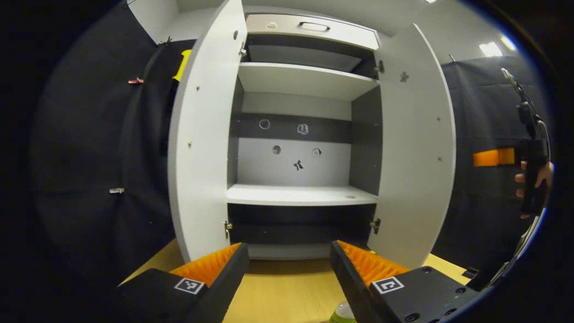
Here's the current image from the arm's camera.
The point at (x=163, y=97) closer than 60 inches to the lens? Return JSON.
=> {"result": true}
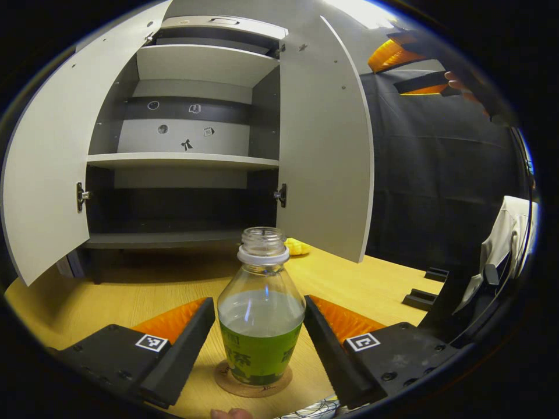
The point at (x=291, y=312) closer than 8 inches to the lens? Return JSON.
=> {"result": true}
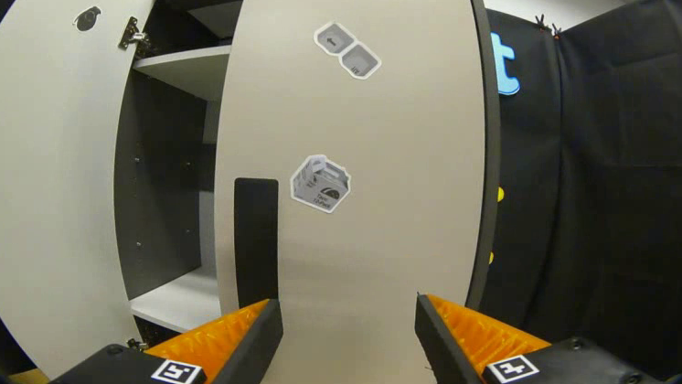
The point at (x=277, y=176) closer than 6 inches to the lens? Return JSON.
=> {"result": false}
